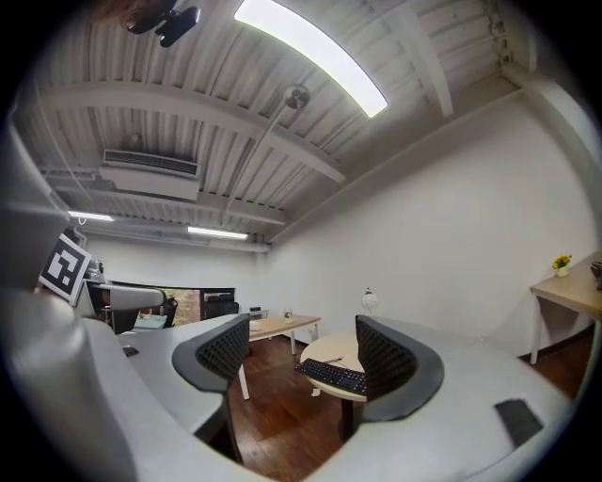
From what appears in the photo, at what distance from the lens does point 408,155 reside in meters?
1.40

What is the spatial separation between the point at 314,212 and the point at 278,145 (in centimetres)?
146.5

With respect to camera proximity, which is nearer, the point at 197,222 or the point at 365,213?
the point at 365,213

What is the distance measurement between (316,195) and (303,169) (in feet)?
1.76

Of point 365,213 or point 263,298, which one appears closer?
point 365,213

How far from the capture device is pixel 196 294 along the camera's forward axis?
314.6cm

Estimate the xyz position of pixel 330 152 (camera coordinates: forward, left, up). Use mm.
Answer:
(1867, -409, 1337)

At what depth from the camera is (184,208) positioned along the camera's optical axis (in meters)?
2.45

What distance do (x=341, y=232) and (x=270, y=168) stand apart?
4.868 feet

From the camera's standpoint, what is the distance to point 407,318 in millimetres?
1280

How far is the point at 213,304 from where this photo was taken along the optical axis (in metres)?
2.90

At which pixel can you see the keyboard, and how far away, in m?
(332, 374), 0.536 m

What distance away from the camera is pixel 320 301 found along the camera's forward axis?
2317 mm

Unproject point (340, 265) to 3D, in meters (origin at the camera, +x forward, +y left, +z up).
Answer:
(2.110, -0.565, -0.325)

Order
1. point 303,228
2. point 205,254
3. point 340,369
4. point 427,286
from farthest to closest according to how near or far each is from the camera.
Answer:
1. point 205,254
2. point 303,228
3. point 427,286
4. point 340,369

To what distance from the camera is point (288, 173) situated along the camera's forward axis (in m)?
2.19

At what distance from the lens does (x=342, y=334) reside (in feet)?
3.74

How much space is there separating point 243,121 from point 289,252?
2.52 meters
